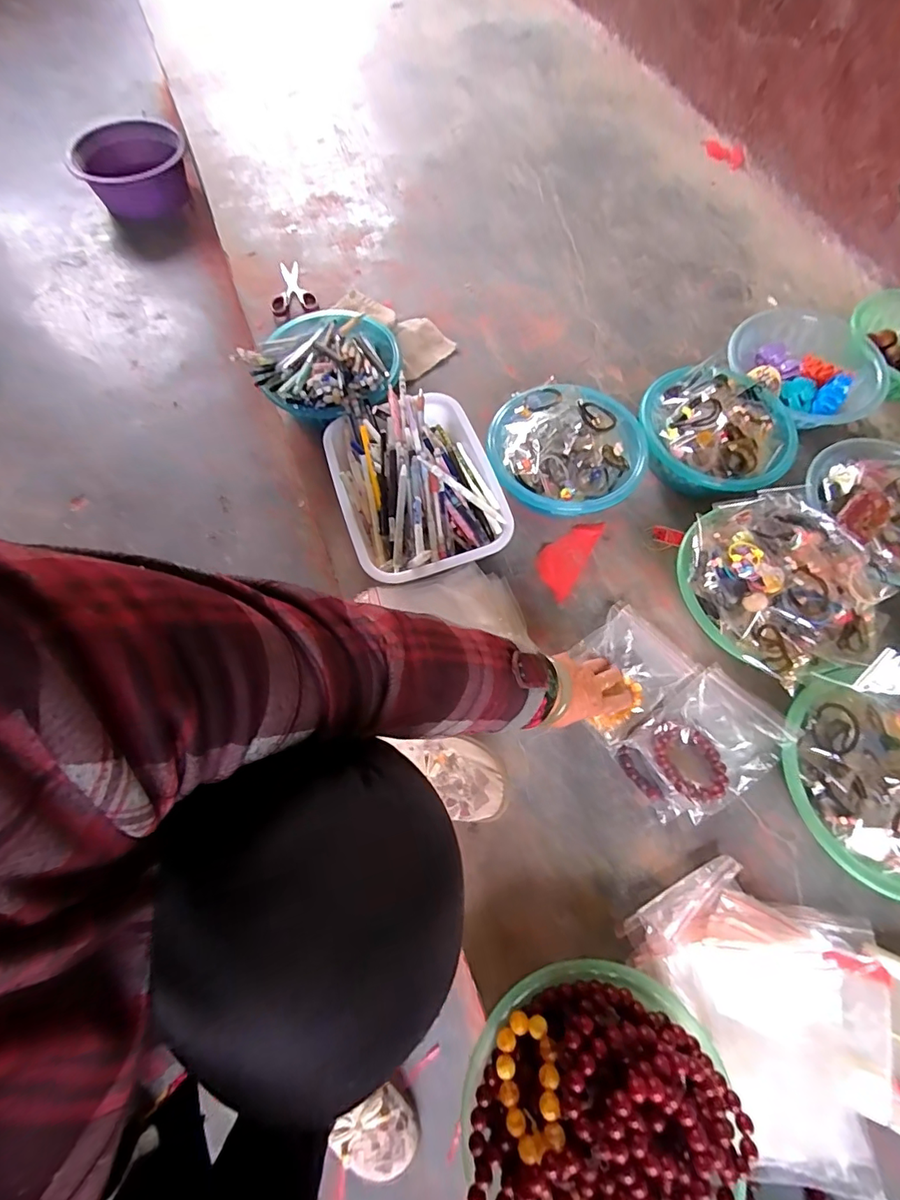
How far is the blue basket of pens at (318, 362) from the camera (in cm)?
78.5
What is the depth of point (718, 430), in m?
0.691
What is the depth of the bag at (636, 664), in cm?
63.3
